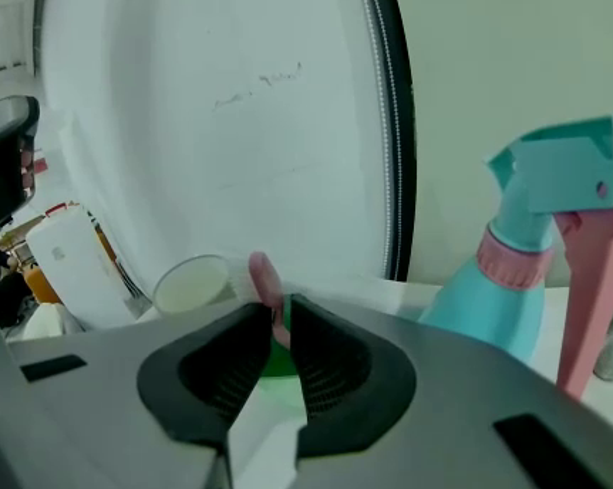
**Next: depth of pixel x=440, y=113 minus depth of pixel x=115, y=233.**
-0.755 metres

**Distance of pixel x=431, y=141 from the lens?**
0.173 metres

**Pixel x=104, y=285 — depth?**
0.851 metres

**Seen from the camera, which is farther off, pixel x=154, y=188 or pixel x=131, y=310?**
pixel x=131, y=310

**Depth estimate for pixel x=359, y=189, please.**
0.176 metres

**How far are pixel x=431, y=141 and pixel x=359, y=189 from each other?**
0.088 metres

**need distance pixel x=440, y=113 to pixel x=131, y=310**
1.497 metres

